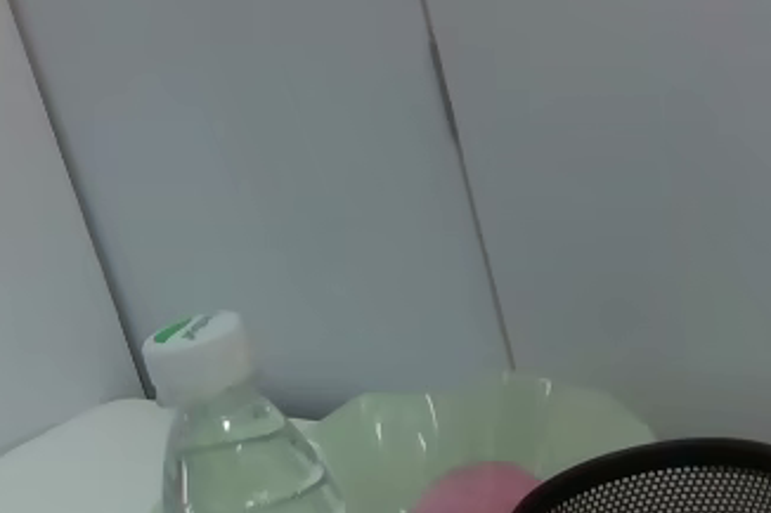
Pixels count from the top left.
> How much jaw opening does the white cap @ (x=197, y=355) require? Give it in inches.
Approx. 1.2 in
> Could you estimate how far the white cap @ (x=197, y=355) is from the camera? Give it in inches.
Approx. 16.4 in
